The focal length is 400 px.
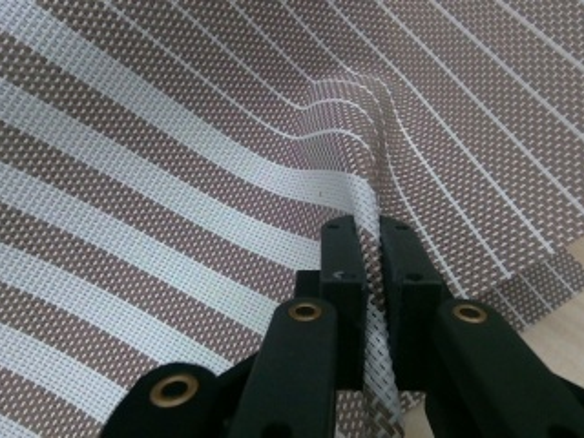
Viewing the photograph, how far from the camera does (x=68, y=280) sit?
0.168m

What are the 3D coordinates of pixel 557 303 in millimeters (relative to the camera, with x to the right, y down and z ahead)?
(100, 32, 141)

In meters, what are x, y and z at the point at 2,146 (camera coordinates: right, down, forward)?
(-0.113, -0.028, 0.165)

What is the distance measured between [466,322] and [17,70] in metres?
0.180

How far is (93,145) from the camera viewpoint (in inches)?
6.88

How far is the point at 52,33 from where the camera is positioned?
160mm

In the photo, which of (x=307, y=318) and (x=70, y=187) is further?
(x=70, y=187)

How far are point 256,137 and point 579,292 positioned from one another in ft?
0.492

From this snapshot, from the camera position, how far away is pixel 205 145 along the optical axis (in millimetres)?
183

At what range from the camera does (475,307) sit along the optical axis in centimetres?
7.0

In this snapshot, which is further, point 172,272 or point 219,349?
point 172,272

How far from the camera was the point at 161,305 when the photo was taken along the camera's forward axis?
0.525 feet

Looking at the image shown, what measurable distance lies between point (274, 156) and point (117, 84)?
7.2 centimetres

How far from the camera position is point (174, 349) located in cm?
14.4

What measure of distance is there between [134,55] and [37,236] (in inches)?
3.34

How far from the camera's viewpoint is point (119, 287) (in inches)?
6.56

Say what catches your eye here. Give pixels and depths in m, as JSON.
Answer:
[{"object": "striped weave", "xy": [212, 183], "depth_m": 0.183}]

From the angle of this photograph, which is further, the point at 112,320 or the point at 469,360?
the point at 112,320
